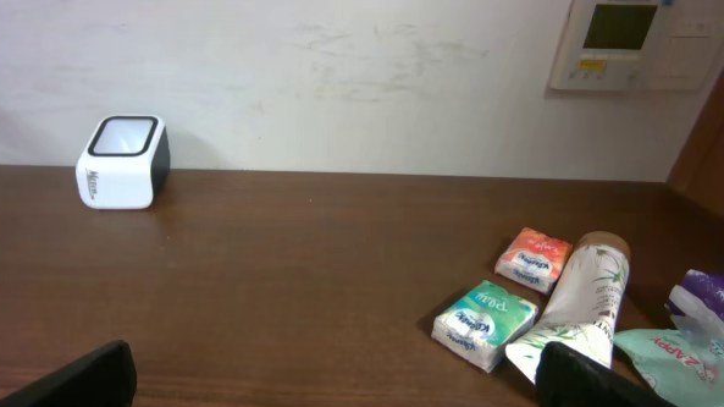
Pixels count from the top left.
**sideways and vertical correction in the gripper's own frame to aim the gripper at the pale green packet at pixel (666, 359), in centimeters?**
right 24.1 cm / down 13.9 cm

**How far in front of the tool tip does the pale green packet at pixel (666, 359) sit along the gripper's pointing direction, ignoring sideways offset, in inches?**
about 5.7 in

